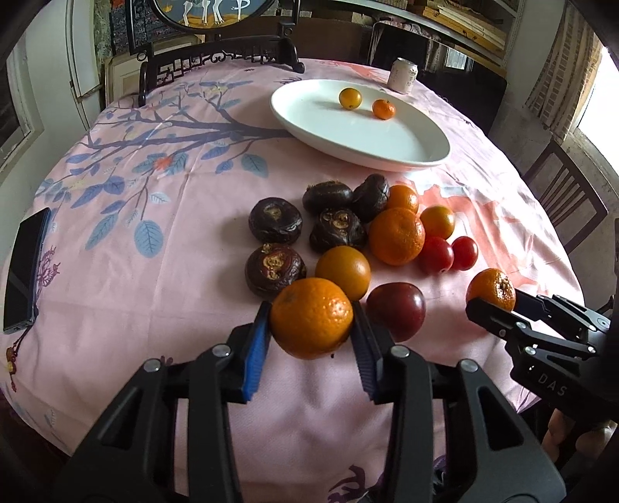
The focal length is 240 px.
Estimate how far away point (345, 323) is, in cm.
10.4
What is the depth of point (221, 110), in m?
0.305
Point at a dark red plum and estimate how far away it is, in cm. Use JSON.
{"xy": [395, 312], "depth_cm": 13.1}
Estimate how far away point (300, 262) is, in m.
0.159
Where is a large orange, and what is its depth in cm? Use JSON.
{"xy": [312, 317], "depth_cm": 9.8}
